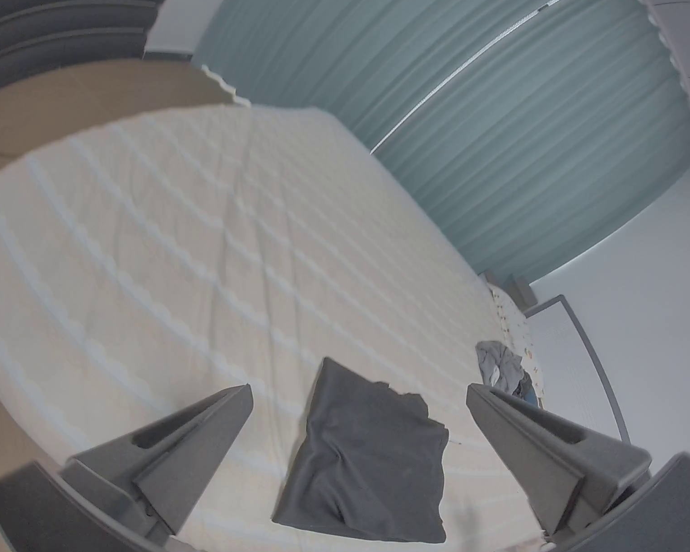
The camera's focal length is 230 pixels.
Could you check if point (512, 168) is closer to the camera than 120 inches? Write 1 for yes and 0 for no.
1
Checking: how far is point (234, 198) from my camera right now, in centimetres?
Roughly 36.6 centimetres.
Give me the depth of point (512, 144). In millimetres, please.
Roughly 1157 millimetres.
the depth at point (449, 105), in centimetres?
Roughly 114.6 centimetres.
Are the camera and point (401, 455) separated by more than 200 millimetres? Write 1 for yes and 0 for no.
1
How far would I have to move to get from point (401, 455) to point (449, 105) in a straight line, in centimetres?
Roughly 165.7 centimetres.
